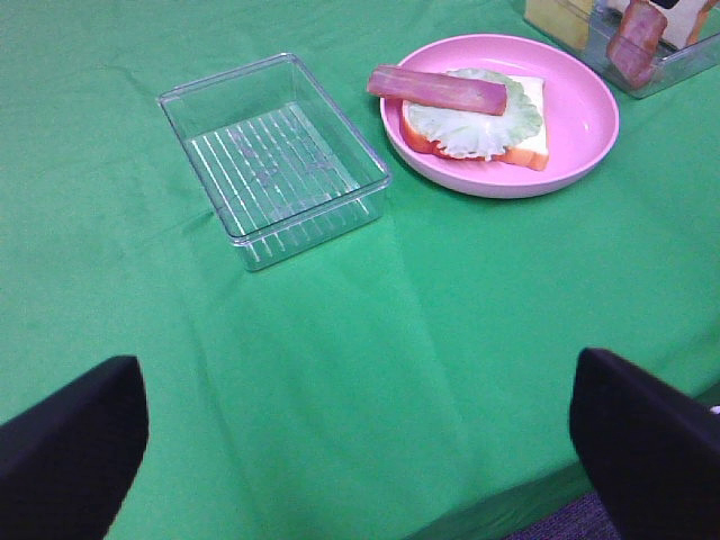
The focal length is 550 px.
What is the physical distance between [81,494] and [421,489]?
274mm

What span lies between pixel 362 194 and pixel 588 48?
329 millimetres

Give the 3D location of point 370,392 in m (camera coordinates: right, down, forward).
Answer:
(0.008, 0.098, 0.371)

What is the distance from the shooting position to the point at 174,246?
17.58 inches

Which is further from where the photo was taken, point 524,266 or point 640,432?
point 524,266

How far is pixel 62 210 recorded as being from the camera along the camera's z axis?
472 millimetres

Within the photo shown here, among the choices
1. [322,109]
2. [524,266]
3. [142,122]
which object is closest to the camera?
[524,266]

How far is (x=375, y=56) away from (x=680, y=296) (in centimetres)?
37.5

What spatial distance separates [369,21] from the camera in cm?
64.2

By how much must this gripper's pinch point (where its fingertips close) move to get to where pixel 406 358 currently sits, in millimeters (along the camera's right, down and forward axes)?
(34, 47, 264)

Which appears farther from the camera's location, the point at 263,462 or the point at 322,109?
the point at 322,109

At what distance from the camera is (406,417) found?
1.181ft

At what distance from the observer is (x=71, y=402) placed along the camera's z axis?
0.094 m

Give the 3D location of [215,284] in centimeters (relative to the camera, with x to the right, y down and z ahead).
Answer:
(-10.9, 2.9, 42.4)

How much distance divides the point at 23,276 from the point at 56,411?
1.311ft

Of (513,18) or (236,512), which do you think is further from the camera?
(513,18)

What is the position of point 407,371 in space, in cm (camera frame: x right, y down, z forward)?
(3.4, 8.6, 37.9)

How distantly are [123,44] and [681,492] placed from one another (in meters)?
0.671

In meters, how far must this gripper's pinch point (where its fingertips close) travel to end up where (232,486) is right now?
0.254

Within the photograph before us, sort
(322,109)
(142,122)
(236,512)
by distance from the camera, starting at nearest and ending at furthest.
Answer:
(236,512), (322,109), (142,122)

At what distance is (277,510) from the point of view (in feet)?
1.075

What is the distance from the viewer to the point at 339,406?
1.197 feet

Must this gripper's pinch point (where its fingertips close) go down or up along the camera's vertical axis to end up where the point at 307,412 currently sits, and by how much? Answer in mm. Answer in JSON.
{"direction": "down", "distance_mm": 77}

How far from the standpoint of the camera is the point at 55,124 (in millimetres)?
540

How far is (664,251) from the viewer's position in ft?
1.438

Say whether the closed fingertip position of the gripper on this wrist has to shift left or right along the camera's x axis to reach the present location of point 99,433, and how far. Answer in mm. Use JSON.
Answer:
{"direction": "left", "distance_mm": 46}

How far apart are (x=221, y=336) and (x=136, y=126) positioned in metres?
0.255
